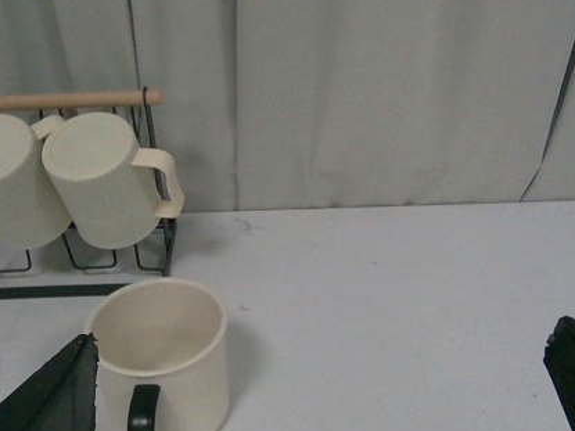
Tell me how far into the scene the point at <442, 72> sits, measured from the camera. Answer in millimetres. 558 millimetres.
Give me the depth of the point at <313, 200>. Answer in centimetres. Looks like 64.7 centimetres.
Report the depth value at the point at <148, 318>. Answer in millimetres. 406 millimetres, roughly.
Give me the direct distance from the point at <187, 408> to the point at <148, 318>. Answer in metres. Somewhere around 0.082 metres.
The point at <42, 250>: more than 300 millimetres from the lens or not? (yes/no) Yes
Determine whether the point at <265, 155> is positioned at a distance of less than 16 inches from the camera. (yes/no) No
